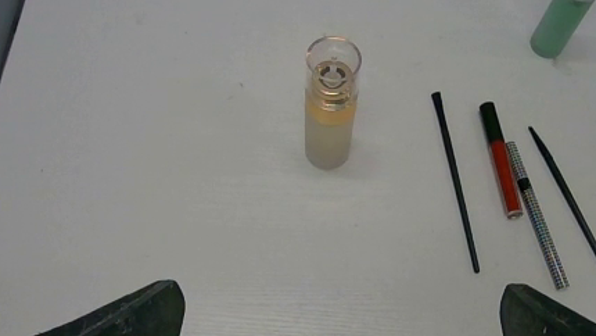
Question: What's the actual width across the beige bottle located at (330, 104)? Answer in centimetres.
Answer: 3.4 cm

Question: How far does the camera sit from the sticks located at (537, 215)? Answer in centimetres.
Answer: 43.1 cm

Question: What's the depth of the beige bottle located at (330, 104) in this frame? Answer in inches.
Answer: 13.9 in

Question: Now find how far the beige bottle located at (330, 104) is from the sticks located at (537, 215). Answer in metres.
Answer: 0.192 m

